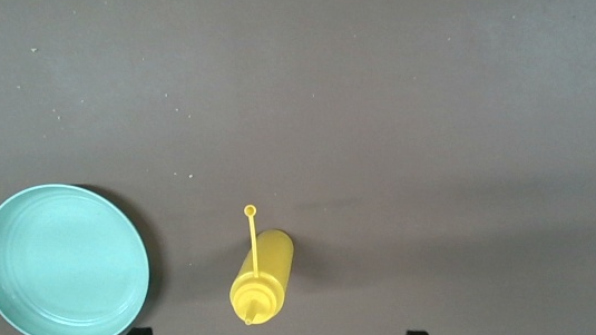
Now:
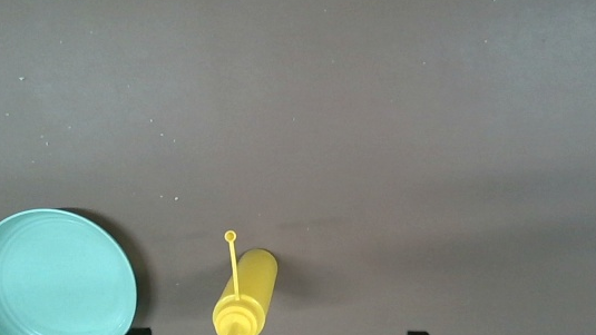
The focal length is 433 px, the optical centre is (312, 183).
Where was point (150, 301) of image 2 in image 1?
[163, 281]
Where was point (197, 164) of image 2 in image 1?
[213, 140]
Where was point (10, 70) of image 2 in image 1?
[22, 41]
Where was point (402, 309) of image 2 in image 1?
[421, 294]
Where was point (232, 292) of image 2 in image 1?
[250, 269]
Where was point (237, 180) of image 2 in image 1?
[254, 158]
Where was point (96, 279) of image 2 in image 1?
[107, 258]
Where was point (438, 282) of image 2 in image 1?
[458, 266]
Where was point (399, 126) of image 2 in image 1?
[422, 104]
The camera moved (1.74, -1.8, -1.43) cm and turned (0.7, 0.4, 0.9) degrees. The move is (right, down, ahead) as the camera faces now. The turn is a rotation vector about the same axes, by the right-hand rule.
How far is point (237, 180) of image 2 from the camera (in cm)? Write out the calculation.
Same point in image 1: (254, 158)
Lens distortion: small
Corrected for the turn = (254, 158) rotated by (-0.7, -0.4, -0.9) degrees = (251, 164)
Disparity in y = 164 - 180 = -16 px
Pixels from centre = 164 - 183 = -19 px
Depth = (focal length * move down - pixels from centre * move ahead) / disparity = (433 * (-1.8) - (-19) * (-1.43)) / (-16) = (-779.4 - 27.17) / (-16) = -806.57 / (-16) = 50.4 cm
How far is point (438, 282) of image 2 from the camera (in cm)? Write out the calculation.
Same point in image 1: (458, 266)
Lens distortion: small
Corrected for the turn = (458, 266) rotated by (-0.7, -0.4, -0.9) degrees = (456, 269)
Disparity in x = 456 - 438 = 18 px
Pixels from centre = 456 - 312 = 144 px
Depth = (focal length * move right - pixels from centre * move ahead) / disparity = (433 * 1.74 - 144 * (-1.43)) / 18 = (753.42 - (-205.92)) / 18 = 959.34 / 18 = 53.3 cm
